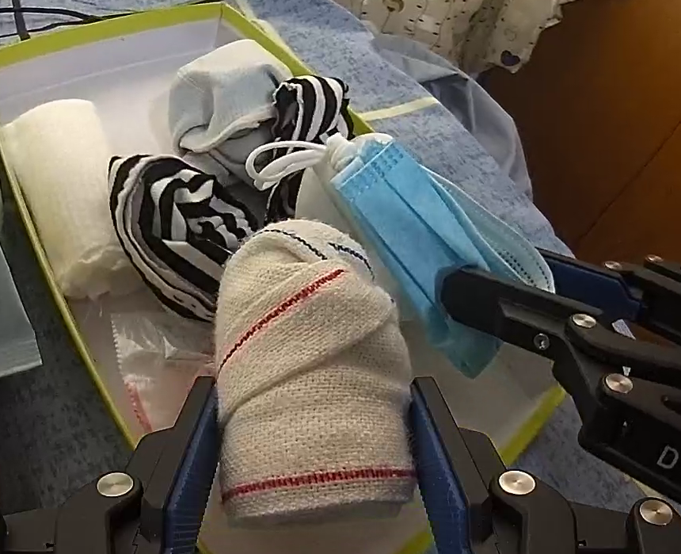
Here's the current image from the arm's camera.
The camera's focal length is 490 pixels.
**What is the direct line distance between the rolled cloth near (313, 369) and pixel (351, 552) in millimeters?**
about 89 millimeters

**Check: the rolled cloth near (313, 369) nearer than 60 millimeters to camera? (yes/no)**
no

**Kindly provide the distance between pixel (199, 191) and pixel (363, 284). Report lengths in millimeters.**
about 79 millimeters

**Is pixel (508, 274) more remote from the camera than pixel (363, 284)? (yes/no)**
yes

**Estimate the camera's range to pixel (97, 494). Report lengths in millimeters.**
about 71 millimeters

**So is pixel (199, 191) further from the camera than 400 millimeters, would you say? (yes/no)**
no

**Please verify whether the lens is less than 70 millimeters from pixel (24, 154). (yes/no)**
no

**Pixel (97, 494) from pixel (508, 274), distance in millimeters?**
about 134 millimeters

